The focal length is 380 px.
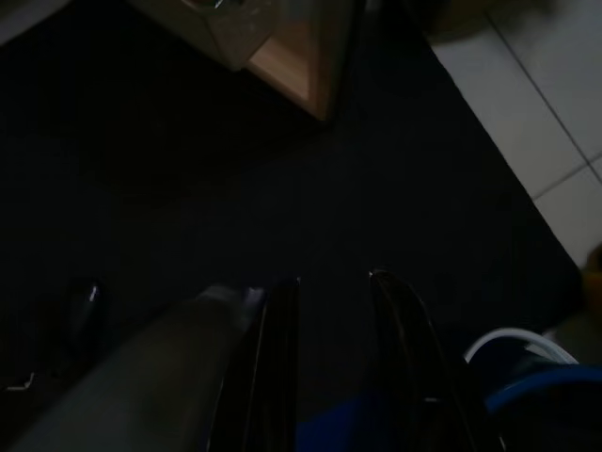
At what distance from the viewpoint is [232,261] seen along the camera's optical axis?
62.2cm

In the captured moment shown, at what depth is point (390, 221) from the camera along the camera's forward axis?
2.050ft

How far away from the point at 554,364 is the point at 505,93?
18.38 inches

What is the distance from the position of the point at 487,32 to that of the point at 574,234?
38.3 cm

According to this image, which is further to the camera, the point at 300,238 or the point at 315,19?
the point at 300,238

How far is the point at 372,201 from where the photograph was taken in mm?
624

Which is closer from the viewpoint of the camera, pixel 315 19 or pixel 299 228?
pixel 315 19

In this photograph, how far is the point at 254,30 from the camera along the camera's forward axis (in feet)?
1.056

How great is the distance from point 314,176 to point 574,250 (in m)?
0.459

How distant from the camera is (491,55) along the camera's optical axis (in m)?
0.645

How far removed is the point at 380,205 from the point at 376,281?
54.2 cm

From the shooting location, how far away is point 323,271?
0.621m

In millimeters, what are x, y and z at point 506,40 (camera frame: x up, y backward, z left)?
(320, -650, -370)

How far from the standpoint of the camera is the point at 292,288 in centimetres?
9.4

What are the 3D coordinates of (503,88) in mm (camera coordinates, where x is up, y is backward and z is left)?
(233, -641, -360)

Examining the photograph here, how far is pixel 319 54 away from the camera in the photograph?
0.426m

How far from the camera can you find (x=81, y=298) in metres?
0.620

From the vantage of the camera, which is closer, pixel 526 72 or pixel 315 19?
pixel 315 19

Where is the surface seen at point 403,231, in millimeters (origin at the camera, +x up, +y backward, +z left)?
(-16, -625, -178)

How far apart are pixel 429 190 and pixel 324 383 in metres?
0.363

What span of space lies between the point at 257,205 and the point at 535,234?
1.557 ft
